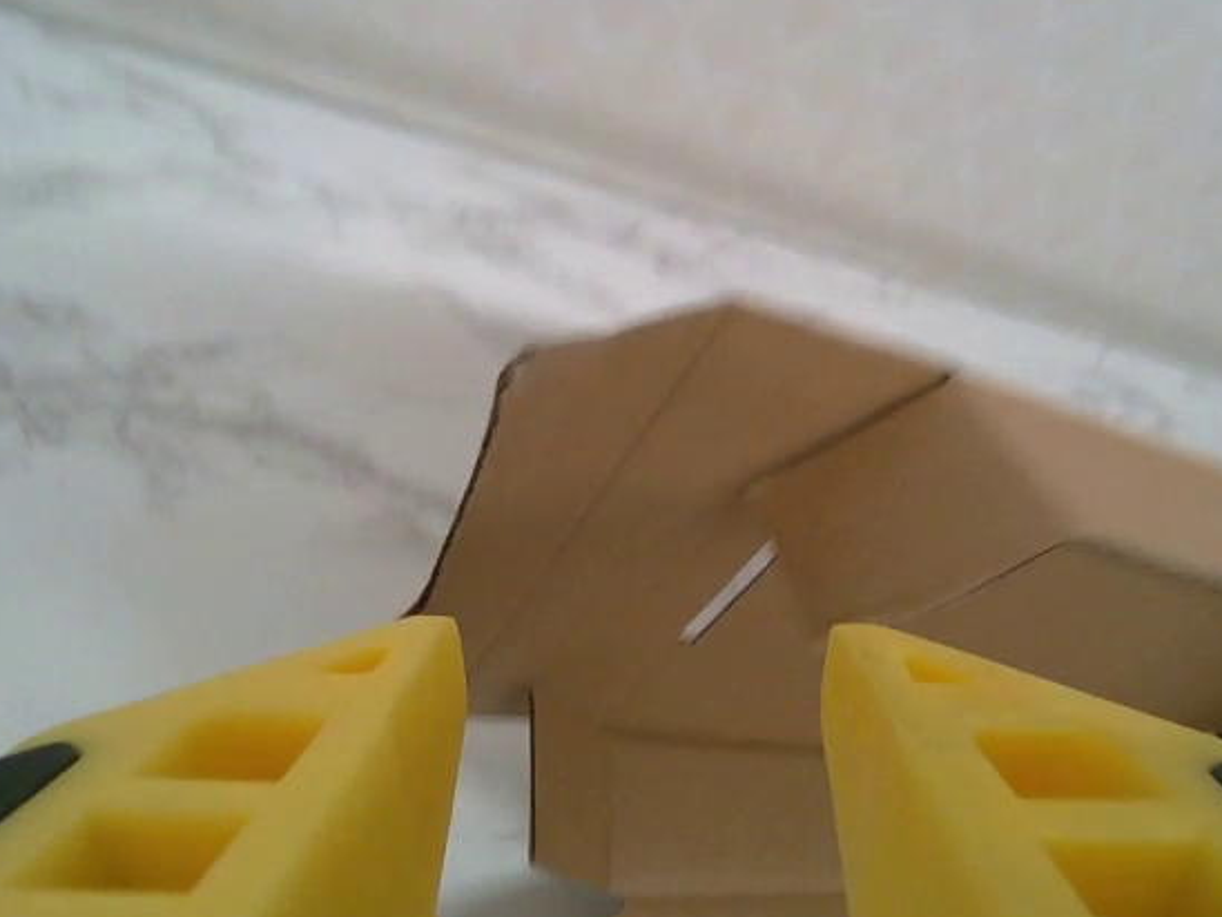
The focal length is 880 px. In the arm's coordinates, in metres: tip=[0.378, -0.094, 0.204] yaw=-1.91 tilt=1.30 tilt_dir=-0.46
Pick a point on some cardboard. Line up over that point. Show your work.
Cardboard: pixel (665, 454)
Where the gripper would land: below the image
Offset right in the image ≈ 0.022 m
Offset up in the image ≈ 0.072 m
Image right, in the arm's axes = (cos(yaw), sin(yaw)) = (cos(-1.91), sin(-1.91)) = (-0.333, -0.943)
Image up, in the arm's axes = (-sin(yaw), cos(yaw)) = (0.943, -0.333)
Move = offset right · image right + offset up · image up = 0.022 · (-0.333, -0.943) + 0.072 · (0.943, -0.333) = (0.061, -0.045) m
New position = tip + move = (0.378, -0.094) + (0.061, -0.045) = (0.439, -0.139) m
Distance to move = √(0.061² + (-0.045)²) = 0.076 m
Already lined up (within 0.02 m)? 0.076 ≥ 0.02, so no
